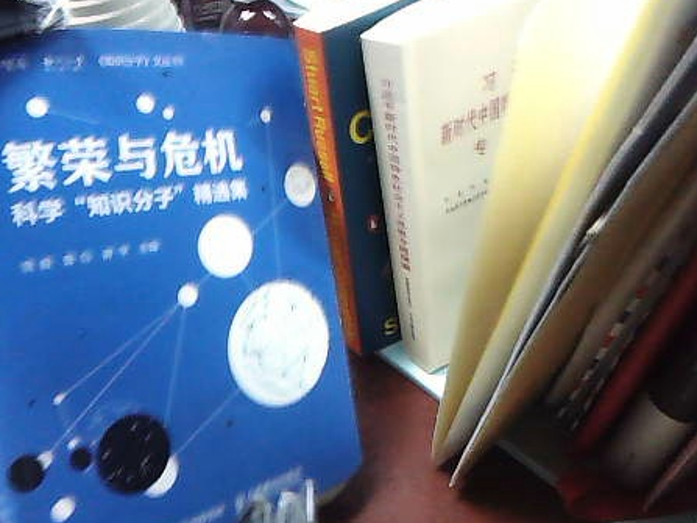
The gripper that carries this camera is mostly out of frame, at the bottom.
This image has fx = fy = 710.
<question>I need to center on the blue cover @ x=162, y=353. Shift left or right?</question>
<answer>Aligning the TCP with the blue cover @ x=162, y=353 requires a shift to the left.</answer>
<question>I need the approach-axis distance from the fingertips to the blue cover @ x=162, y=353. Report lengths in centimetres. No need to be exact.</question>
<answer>Looking down the gripper's axis, the fingertips are behind the blue cover @ x=162, y=353 by 17 centimetres.</answer>
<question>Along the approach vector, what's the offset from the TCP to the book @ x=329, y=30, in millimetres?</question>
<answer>The approach-axis offset between the TCP and the book @ x=329, y=30 is 247 millimetres.</answer>
